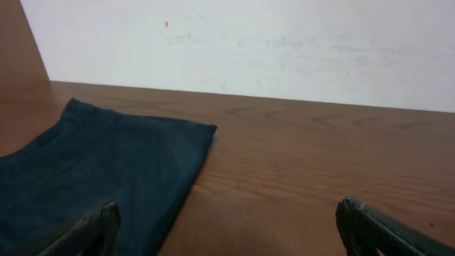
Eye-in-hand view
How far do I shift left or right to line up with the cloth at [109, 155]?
left by 17.1 centimetres
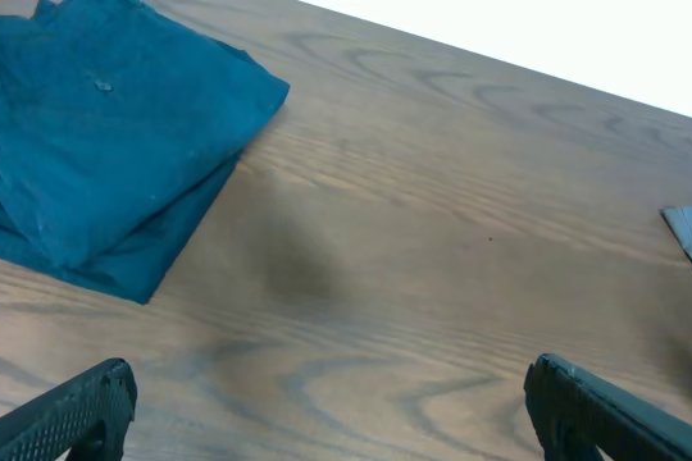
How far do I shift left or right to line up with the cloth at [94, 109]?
left by 21.4 centimetres
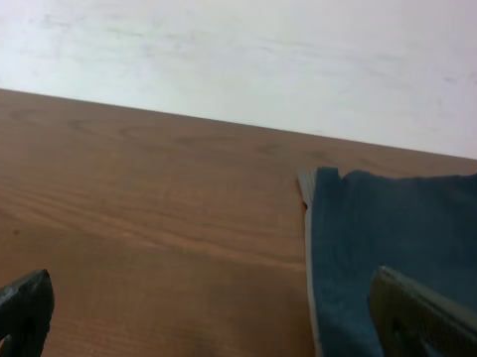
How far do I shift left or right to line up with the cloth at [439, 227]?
right by 27.8 centimetres
